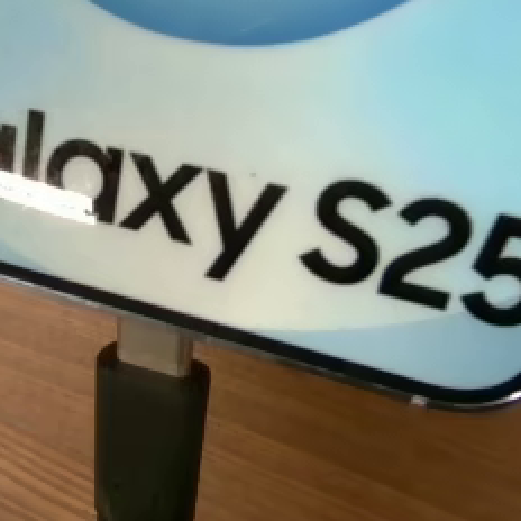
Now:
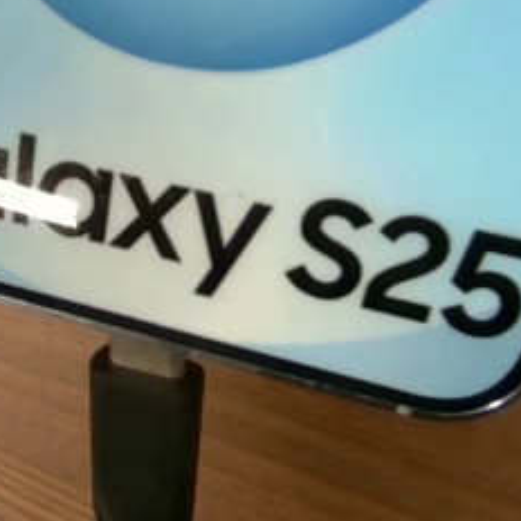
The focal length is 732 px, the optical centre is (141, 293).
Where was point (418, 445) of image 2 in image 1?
[437, 431]
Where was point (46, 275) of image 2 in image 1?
[53, 256]
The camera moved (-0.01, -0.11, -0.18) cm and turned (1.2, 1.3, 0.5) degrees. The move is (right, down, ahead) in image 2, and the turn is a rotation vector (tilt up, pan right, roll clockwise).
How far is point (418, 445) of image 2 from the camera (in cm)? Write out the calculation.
Same point in image 1: (437, 431)
Lens distortion: small
Without the rotation = (437, 431) rotated by (-1.2, -1.3, -0.5) degrees = (420, 443)
Parallax in x = 420 − 418 = 2 px, too small to triangulate
Depth ≈ 30.3 cm
